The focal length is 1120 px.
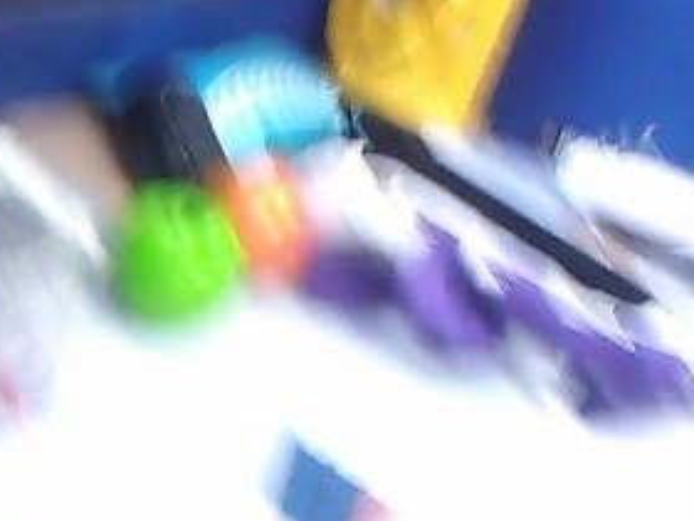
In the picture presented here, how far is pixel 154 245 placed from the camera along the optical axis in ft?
2.08

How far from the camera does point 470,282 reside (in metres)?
0.70

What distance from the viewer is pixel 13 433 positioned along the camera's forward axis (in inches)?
21.92

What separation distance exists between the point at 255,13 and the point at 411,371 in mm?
401

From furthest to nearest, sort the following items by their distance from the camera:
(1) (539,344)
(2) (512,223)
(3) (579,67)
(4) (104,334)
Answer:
(3) (579,67) > (2) (512,223) > (1) (539,344) > (4) (104,334)

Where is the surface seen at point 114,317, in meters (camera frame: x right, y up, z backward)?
(-0.141, -0.034, -0.669)

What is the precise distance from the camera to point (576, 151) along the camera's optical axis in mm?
868

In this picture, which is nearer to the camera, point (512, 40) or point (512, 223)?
point (512, 223)

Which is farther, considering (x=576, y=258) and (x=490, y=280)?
(x=576, y=258)

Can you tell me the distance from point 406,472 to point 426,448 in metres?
0.03

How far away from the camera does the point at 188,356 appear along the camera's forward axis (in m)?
0.65

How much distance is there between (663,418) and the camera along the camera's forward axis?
731 millimetres

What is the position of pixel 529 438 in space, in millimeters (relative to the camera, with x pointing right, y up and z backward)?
(108, -106, -674)

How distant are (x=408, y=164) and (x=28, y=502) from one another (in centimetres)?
38.4

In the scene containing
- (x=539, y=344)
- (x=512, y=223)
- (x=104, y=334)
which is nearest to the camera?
(x=104, y=334)

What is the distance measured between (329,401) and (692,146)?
434mm

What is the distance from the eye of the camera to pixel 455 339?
68.1 centimetres

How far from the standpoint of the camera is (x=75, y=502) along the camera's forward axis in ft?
1.73

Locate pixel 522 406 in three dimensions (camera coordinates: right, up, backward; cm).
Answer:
(10.8, -9.0, -70.1)

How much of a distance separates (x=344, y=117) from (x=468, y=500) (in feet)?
1.12

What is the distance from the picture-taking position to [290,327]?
27.93 inches

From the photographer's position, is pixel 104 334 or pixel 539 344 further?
pixel 539 344

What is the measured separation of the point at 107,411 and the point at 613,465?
0.30 m
